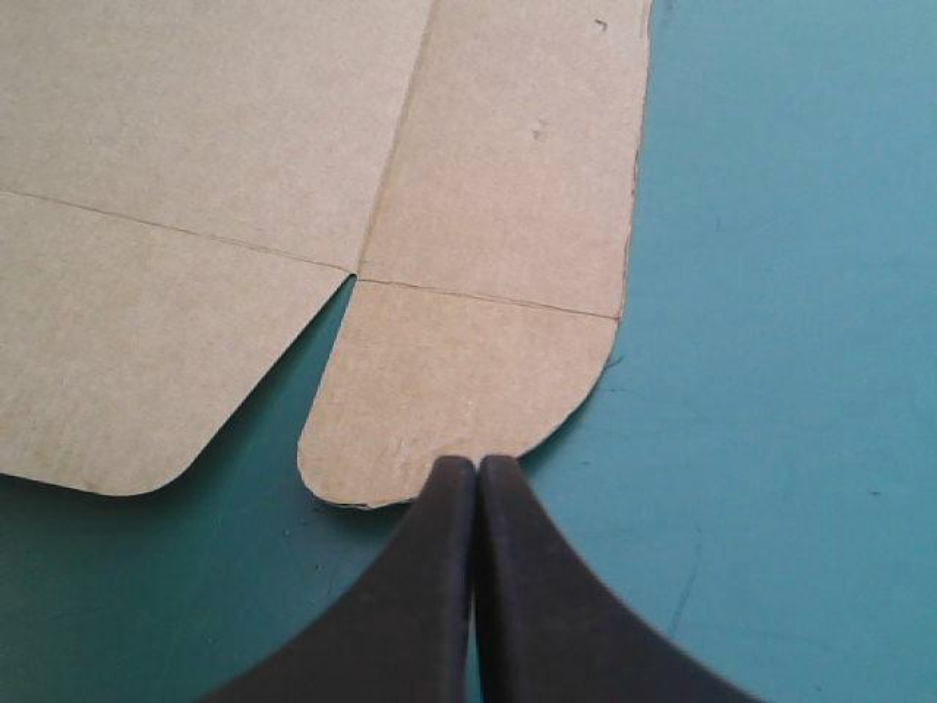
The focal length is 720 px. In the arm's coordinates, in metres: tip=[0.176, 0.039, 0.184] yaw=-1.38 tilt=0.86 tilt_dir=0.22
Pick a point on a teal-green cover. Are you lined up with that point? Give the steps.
Teal-green cover: pixel (791, 366)
Going straight down, the gripper lands at: (476, 594)
Offset right in the picture ≈ 0.105 m
Offset up in the picture ≈ 0.074 m
Picture right, in the arm's axes = (cos(yaw), sin(yaw)) = (cos(-1.38), sin(-1.38)) = (0.190, -0.982)
Picture up, in the arm's axes = (-sin(yaw), cos(yaw)) = (0.982, 0.190)
Move = offset right × picture right + offset up × picture up = 0.105 × (0.190, -0.982) + 0.074 × (0.982, 0.190) = (0.093, -0.089) m
Target = tip + move = (0.176, 0.039) + (0.093, -0.089) = (0.269, -0.050) m
Length of the move = √(0.093² + (-0.089)²) = 0.129 m
Lined up (within 0.02 m)? 0.129 ≥ 0.02, so no
